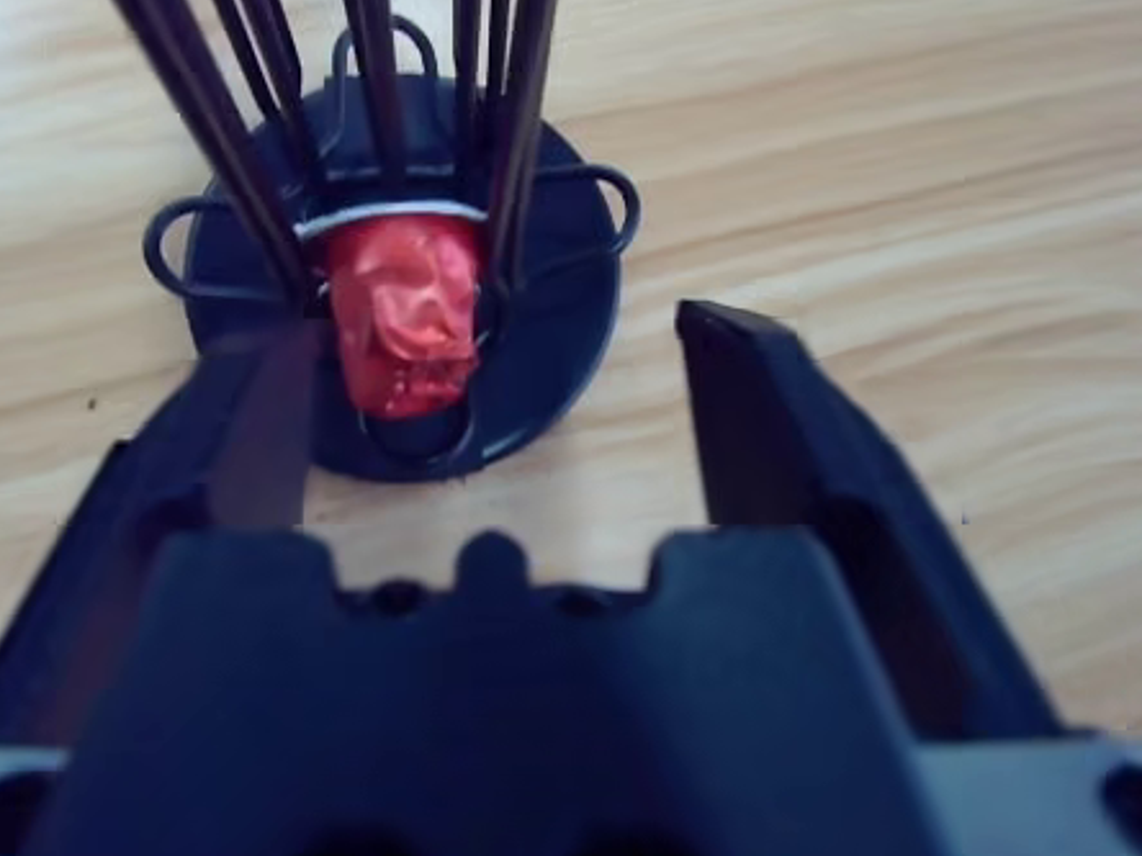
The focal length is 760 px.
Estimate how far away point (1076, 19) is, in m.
0.23
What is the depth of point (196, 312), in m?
0.19
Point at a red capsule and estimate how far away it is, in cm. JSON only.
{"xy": [410, 317], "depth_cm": 11.9}
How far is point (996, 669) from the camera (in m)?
0.06
